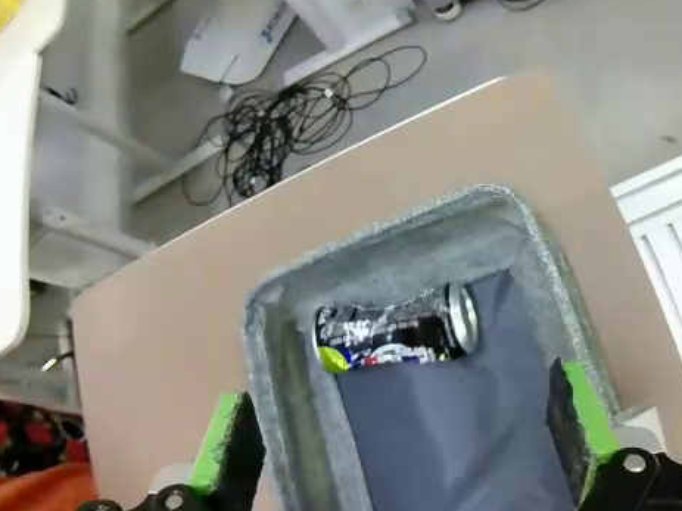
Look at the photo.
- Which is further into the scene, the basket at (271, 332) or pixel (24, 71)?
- pixel (24, 71)
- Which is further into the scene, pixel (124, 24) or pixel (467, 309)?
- pixel (124, 24)
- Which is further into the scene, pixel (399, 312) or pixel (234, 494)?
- pixel (399, 312)
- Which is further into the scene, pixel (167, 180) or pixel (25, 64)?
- pixel (167, 180)
